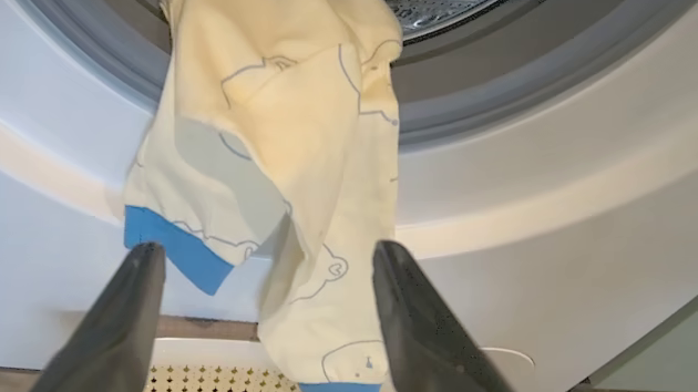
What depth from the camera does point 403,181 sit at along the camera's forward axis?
1.069 ft

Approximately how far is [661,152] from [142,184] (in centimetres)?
28.2

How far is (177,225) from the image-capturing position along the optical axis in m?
0.29

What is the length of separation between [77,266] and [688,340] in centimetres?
46.8

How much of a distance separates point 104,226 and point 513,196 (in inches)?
9.56

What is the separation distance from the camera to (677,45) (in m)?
0.27

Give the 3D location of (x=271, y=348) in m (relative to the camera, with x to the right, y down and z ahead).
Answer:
(-0.055, 0.108, 0.386)

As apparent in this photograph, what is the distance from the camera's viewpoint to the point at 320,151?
0.854 ft

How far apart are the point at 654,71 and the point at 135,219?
281mm

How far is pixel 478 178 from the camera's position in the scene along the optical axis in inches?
12.89

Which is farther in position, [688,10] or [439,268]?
[439,268]

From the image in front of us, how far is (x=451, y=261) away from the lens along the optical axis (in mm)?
357

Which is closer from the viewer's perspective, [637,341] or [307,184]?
[307,184]

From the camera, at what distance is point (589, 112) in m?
0.30

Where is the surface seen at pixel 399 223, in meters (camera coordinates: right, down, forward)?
(0.031, 0.017, 0.351)

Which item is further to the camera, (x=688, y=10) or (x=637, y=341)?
(x=637, y=341)

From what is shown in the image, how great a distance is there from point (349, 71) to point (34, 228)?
8.14 inches

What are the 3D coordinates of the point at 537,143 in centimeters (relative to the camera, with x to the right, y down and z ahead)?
(10.2, -2.9, 31.2)

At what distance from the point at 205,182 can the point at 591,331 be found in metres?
0.33

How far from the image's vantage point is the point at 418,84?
0.987ft

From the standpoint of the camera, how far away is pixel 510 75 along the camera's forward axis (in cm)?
27.9
